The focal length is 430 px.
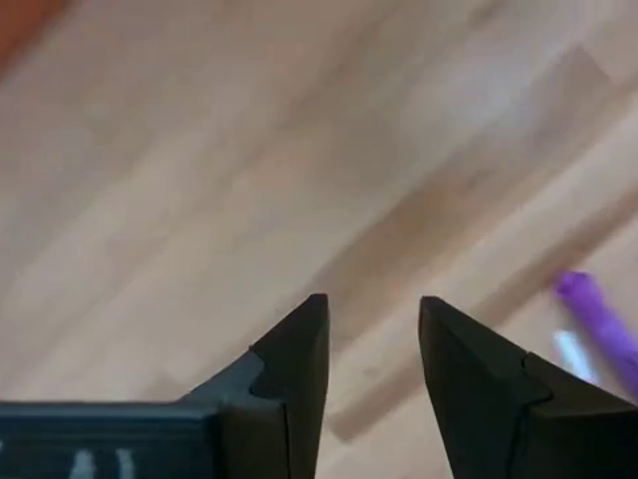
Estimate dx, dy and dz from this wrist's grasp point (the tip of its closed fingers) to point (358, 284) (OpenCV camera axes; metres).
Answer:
(0.005, 0.003, 0.119)

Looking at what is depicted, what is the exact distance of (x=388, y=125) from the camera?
216mm

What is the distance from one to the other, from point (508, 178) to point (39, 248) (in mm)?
253

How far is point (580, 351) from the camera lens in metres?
0.221

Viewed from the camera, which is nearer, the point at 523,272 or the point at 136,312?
the point at 523,272

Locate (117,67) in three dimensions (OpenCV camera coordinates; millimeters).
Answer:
(-103, -88, 225)

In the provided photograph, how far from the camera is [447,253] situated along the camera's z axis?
22.1cm

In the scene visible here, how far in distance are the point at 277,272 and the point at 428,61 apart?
131 millimetres

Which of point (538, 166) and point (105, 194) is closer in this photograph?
point (538, 166)

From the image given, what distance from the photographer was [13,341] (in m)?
0.250

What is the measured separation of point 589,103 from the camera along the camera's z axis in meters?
0.206

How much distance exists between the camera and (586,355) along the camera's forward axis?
221mm

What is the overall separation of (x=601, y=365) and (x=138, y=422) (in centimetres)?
25.5

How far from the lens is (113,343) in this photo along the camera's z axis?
244 mm

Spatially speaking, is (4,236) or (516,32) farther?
(4,236)

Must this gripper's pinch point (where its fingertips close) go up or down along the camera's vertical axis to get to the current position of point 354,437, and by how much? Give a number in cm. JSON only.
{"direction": "down", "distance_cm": 9.0}

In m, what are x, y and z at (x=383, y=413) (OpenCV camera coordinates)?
(0.036, 0.096, 0.235)

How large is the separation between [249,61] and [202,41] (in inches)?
1.00

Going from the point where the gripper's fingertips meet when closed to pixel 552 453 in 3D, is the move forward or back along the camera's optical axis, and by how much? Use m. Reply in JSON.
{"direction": "back", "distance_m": 0.057}

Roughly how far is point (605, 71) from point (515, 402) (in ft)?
0.692

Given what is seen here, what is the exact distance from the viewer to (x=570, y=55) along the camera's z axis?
20.4 centimetres

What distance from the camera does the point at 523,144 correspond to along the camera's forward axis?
8.31 inches

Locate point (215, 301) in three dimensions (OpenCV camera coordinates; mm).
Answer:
(-55, 33, 236)

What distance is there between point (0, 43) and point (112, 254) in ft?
0.368

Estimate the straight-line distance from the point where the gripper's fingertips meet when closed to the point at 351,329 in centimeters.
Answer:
12.5
